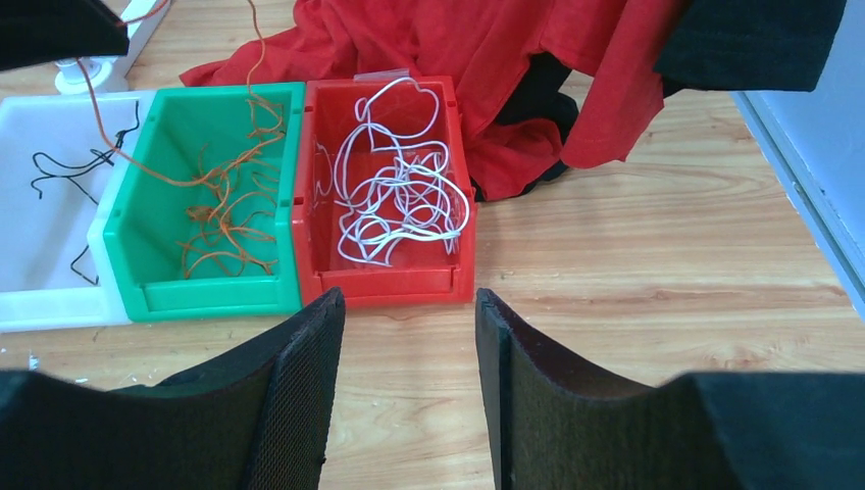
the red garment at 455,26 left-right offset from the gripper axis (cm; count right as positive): 2.7
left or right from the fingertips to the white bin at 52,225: left
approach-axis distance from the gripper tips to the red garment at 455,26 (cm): 28.2
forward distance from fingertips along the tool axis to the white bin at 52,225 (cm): 17.1
